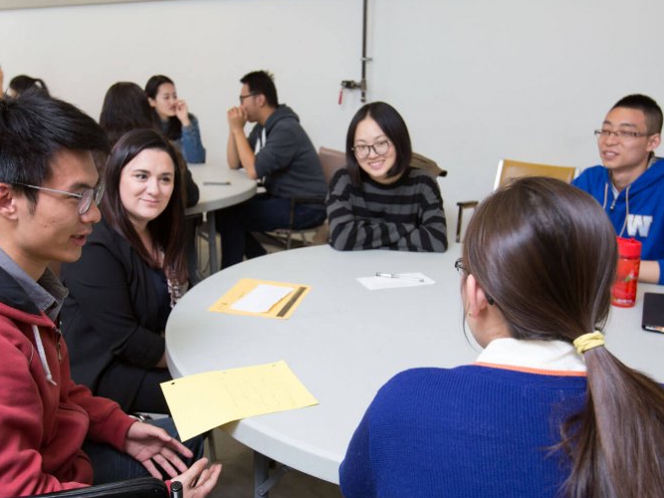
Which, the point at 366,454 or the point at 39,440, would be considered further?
the point at 39,440

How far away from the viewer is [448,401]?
2.36 ft

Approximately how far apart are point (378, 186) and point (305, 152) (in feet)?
4.78

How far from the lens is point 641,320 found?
1600 mm

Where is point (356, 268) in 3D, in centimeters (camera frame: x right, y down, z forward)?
(8, 6, 202)

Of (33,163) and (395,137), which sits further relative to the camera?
(395,137)

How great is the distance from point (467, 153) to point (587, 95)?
797mm

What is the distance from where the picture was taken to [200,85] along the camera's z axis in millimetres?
5109

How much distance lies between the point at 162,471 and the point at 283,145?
2.60 meters

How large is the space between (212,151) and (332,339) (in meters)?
4.06

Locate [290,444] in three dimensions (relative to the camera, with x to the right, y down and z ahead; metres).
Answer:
(-0.07, 0.33, 1.05)

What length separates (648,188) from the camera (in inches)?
88.3

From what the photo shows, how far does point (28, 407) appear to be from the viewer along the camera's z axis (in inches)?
36.4

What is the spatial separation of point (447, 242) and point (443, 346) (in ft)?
2.81

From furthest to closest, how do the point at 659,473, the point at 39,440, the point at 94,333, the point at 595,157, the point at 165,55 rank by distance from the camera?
the point at 165,55 → the point at 595,157 → the point at 94,333 → the point at 39,440 → the point at 659,473

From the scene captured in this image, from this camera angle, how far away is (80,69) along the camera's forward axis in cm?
566

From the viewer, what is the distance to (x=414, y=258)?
2.13 m

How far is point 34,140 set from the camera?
1087mm

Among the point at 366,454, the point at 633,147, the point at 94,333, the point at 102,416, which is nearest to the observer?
the point at 366,454

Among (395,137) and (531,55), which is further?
(531,55)

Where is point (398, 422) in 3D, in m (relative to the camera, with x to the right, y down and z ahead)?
(0.08, 0.21, 0.75)

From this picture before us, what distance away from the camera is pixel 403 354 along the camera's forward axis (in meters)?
1.38

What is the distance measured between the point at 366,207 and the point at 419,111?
2.00 metres
